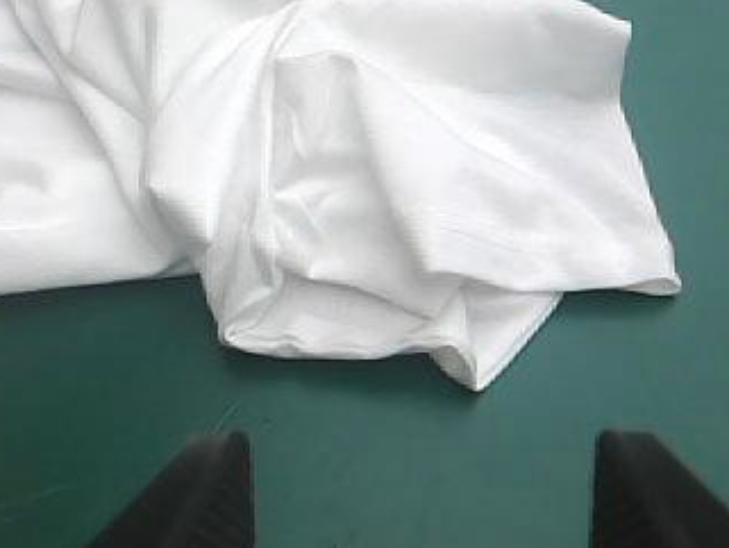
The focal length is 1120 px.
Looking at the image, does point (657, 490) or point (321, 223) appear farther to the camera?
point (321, 223)

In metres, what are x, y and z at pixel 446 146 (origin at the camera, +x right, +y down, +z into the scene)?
(0.028, -0.044, 0.381)

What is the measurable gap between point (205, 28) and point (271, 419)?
0.498 feet

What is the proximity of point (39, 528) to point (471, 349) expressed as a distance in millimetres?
145

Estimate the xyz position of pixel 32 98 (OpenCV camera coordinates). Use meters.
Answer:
(-0.129, -0.069, 0.442)

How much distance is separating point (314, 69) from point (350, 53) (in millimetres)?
22

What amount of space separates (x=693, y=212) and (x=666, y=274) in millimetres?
38

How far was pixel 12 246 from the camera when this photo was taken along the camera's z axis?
0.38 metres

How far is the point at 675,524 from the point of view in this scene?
96 mm

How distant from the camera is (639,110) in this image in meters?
0.44

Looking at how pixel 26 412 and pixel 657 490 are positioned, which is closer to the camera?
pixel 657 490

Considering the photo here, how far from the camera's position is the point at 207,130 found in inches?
14.95

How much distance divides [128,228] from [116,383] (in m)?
0.06

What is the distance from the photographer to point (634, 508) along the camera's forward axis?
3.95 inches

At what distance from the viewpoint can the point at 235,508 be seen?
0.11m

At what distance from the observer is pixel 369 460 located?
1.183ft

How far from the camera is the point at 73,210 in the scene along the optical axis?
1.308ft

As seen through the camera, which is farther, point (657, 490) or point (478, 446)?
point (478, 446)

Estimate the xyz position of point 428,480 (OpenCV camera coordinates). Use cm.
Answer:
(2.0, 6.5, 35.7)

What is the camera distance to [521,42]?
42.1 cm

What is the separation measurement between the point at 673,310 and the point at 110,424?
0.637ft
